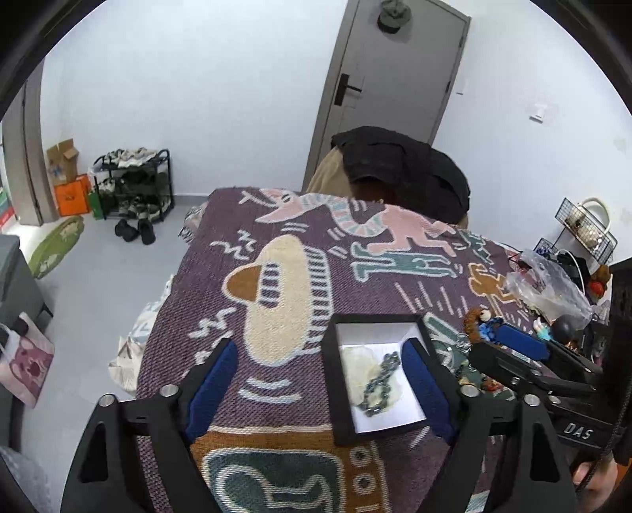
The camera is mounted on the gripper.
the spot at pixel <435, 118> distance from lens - 138.8cm
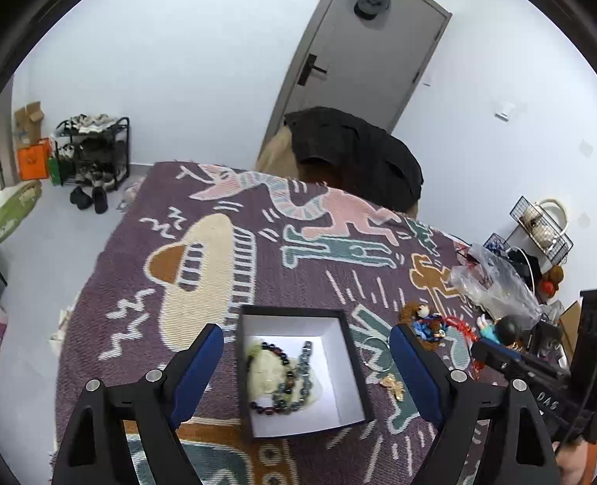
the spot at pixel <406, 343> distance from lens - 9.1cm
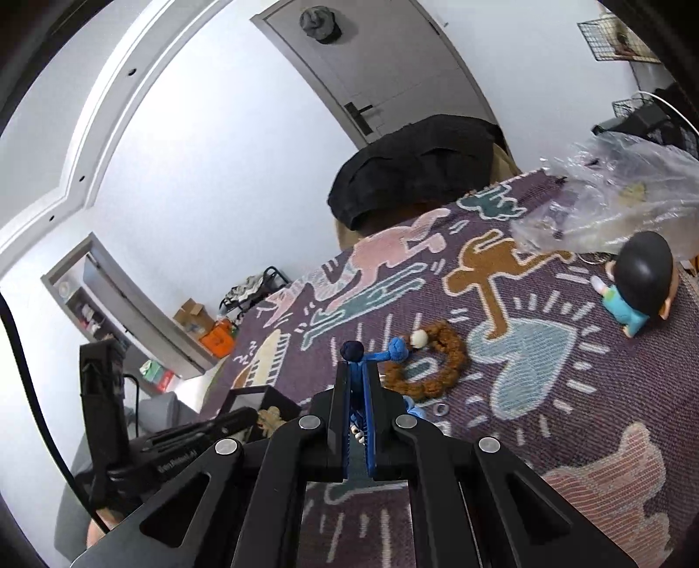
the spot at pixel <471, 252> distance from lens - 35.5cm
